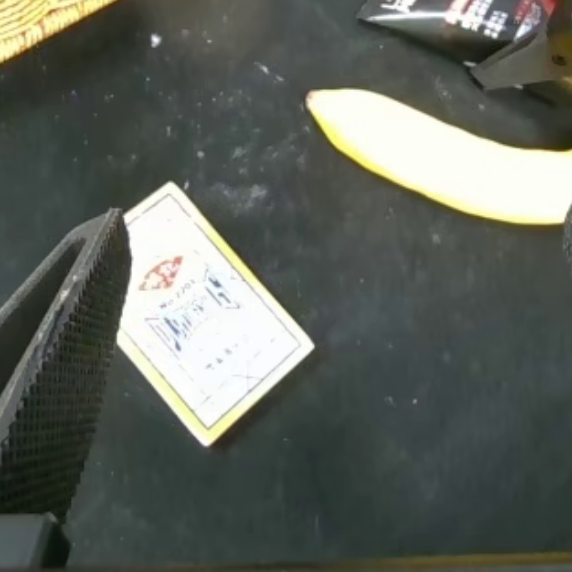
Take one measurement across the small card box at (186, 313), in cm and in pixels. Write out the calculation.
Actual size: about 6.0 cm
Endpoints: (132, 360), (244, 263)
Size in pixels = sqrt((244 - 132)^2 + (360 - 263)^2) = 148 px
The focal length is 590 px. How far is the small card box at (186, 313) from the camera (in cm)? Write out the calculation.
Depth = focal length * actual size / size in pixels = 590 * 6.0 / 148 = 23.9 cm
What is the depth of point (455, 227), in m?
0.299
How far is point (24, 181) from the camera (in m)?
0.262
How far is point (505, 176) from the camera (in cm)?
28.2
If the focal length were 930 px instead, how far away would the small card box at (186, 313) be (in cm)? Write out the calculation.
Depth = focal length * actual size / size in pixels = 930 * 6.0 / 148 = 37.7 cm
